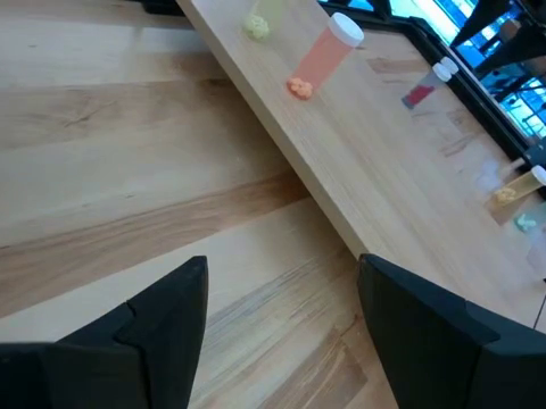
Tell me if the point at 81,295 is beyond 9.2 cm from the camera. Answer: Yes.
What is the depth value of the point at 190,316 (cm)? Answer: 8.3 cm.
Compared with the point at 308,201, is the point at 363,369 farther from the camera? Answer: No.
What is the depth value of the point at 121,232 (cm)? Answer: 20.6 cm.
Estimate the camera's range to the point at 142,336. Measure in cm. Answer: 6.0 cm.
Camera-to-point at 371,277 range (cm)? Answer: 9.7 cm.
